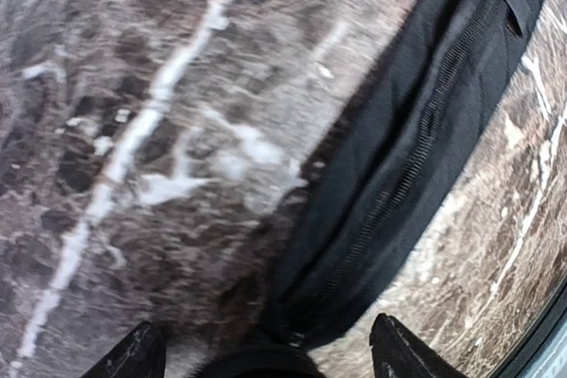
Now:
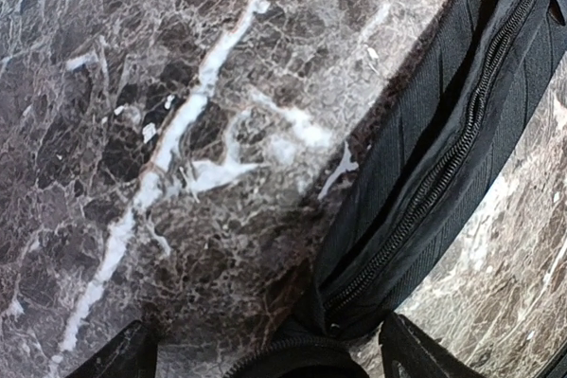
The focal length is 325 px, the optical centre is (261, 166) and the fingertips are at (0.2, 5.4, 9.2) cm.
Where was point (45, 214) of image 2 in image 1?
[1, 222]
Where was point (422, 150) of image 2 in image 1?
[375, 165]
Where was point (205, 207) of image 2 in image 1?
[157, 219]
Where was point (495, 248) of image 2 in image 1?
[441, 260]
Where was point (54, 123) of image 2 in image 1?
[9, 132]
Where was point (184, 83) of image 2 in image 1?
[136, 97]
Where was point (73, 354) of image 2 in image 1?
[32, 360]
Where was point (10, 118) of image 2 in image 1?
out of view
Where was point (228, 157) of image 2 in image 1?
[178, 172]
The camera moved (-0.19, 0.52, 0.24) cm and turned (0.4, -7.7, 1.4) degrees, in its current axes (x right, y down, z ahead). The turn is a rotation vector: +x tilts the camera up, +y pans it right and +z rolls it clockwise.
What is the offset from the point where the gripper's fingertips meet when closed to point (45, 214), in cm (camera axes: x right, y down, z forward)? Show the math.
Same point in image 1: (1, 222)
Lens distortion: too large to triangulate
Depth by eye ≈ 9.0 cm
Right of the camera ≈ -7.1 cm
Down from the camera ≈ 1.6 cm
From the fingertips = (right, down, depth) - fingertips = (-7.1, 1.6, 9.0) - (0.2, 5.4, 9.2) = (-7.3, -3.8, -0.2) cm
If I closed now, would that point be between the fingertips? no
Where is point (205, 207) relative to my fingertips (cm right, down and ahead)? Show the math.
Same point in image 1: (157, 219)
Lens distortion: too large to triangulate
Depth by eye ≈ 9.2 cm
Right of the camera = (x - centre x) × depth / focal length = (205 - 261) × 9.2 / 325 = -1.6 cm
Down from the camera = (y - centre y) × depth / focal length = (207 - 166) × 9.2 / 325 = 1.2 cm
From the fingertips = (right, down, depth) - fingertips = (-1.6, 1.2, 9.2) - (0.2, 5.4, 9.2) = (-1.8, -4.2, 0.0) cm
If I closed now, would that point be between the fingertips? no
